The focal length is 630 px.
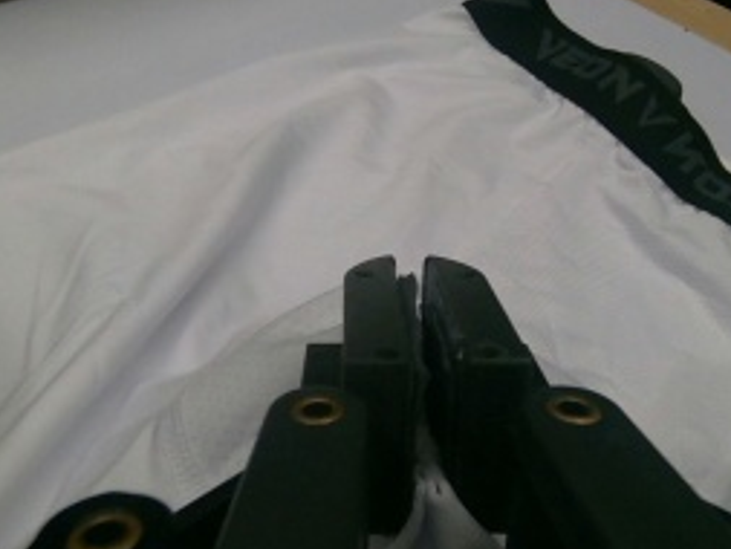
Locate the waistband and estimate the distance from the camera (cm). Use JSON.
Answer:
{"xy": [674, 125], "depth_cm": 27.3}

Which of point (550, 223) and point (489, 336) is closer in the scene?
point (489, 336)

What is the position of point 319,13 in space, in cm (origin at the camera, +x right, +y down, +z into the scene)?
(-2.5, -13.9, 33.2)

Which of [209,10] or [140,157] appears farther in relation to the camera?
[209,10]

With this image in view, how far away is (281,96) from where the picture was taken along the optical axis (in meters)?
0.284

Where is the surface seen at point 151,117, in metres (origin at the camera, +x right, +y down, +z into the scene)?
(-0.091, -0.067, 0.265)

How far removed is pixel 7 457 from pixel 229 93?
0.574 feet

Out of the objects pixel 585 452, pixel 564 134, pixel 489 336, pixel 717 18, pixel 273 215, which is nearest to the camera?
pixel 585 452

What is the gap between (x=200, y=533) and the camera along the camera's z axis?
64mm

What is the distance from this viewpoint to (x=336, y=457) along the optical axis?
6.3 cm

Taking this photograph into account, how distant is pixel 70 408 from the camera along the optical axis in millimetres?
182

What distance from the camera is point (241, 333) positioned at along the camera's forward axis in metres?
0.204

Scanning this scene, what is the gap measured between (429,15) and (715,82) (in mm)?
157

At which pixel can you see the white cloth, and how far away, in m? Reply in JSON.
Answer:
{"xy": [223, 301], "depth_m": 0.211}

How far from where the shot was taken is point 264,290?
216 millimetres

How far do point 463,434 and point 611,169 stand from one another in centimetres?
22.9

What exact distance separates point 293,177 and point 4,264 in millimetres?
108

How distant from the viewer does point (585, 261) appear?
0.243m

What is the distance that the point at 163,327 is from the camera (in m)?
0.203
